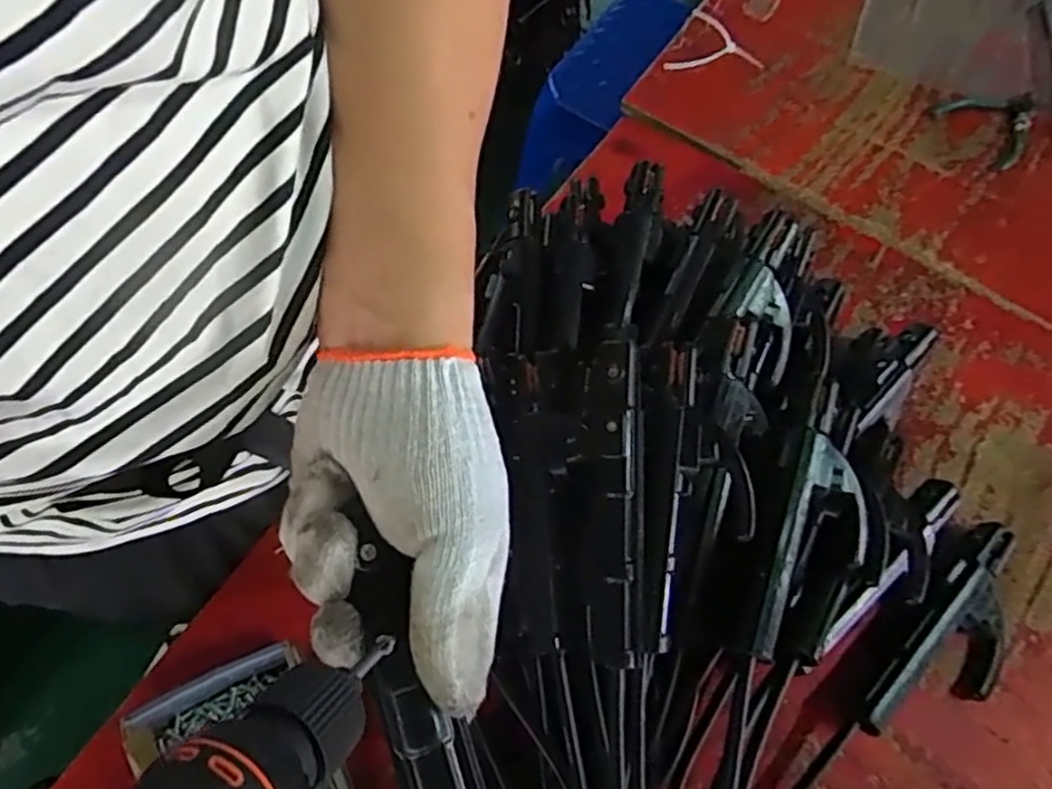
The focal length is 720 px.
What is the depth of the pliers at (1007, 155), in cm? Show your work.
Edge pixels: (928, 112), (1035, 112)
True span across the line of sight ≈ 11.3 cm
Span in pixels = 1035 - 928 = 107 px
Distance = focal length * true span / span in pixels = 720 * 11.3 / 107 = 76.0 cm
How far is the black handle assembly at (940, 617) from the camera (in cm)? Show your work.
Edge pixels: (1003, 525), (877, 735)
True span across the line of sight ≈ 18.3 cm
Span in pixels = sqrt((1003 - 877)^2 + (735 - 525)^2) = 245 px
Distance = focal length * true span / span in pixels = 720 * 18.3 / 245 = 53.8 cm
